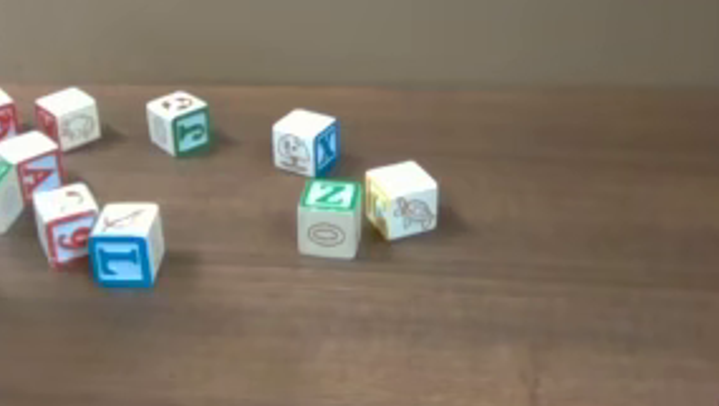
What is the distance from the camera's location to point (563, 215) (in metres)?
0.48

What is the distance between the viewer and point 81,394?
35.8 cm

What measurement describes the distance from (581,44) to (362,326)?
12.90 inches

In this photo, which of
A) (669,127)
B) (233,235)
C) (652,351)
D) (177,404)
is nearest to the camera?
(177,404)

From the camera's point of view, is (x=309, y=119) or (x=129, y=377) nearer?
(x=129, y=377)

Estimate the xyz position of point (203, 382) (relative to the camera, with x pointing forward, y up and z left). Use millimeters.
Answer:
(365, -77, 68)

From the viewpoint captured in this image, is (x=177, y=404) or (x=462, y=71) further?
(x=462, y=71)

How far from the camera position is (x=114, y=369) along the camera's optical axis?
370 millimetres

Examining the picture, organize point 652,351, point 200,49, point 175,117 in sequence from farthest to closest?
point 200,49, point 175,117, point 652,351

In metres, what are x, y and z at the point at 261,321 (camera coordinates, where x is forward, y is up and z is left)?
(0.400, -0.056, 0.047)

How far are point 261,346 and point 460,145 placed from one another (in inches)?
8.91

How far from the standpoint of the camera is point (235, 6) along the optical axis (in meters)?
0.60

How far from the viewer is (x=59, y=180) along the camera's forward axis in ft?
1.63

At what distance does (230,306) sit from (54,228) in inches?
4.08

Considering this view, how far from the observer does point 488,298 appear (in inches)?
16.40

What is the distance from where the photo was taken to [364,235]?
460 millimetres

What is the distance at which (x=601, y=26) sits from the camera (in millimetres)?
608

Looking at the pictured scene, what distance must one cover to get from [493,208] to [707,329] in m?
0.13

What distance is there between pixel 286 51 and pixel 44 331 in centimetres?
31.0

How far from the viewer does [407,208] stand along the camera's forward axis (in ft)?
1.48

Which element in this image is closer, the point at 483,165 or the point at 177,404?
the point at 177,404

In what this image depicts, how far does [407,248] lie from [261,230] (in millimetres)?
83

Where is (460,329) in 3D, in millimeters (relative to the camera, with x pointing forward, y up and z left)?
(396, -58, -47)
